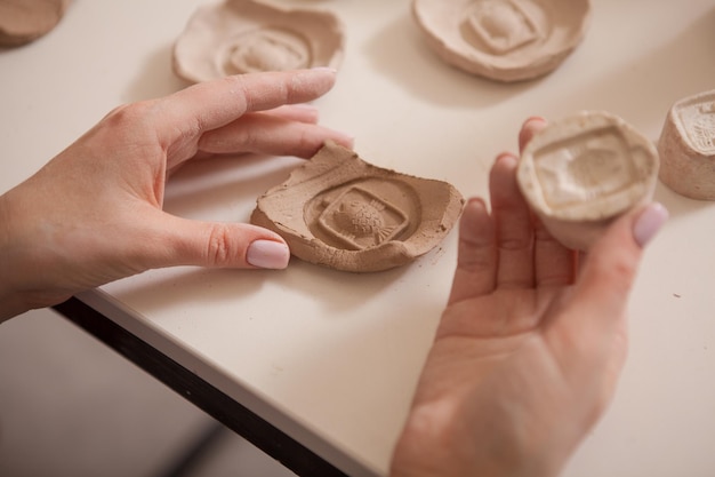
- please estimate depth for the beige clay object at (356, 212)
(in inches) Round it.
- 15 inches
- I'm wondering how far the beige clay object at (356, 212) is from the spot at pixel (133, 125). (in inches) Round it.
- 4 inches
- Tell me the distance from the viewpoint to the spot at pixel (556, 276). (in inches) Round it.
- 13 inches
- Depth-wise, how much farther is the spot at pixel (57, 382) than the spot at pixel (338, 169) (inches)? Round it.
- 3 inches
- Given 6 inches, is the spot at pixel (133, 125) nearer the camera than that? (Y/N)
- N
- Measure how far the spot at pixel (556, 276) and the spot at pixel (57, 382) are from each other. (in inches) Round it.
- 10 inches
